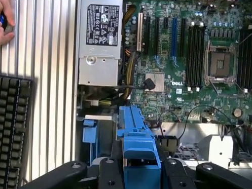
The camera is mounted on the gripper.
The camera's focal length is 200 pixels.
Tell me if the spot at pixel (48, 51) is beyond 50 inches from the camera.
(a) Yes (b) No

b

Give me the depth of the blue carrier at (139, 146).
(a) 2 inches (b) 1 inch (c) 5 inches (d) 9 inches

c

Depth check: which is nearer the camera, the spot at pixel (94, 74) or the spot at pixel (196, 174)?
(a) the spot at pixel (94, 74) (b) the spot at pixel (196, 174)

b

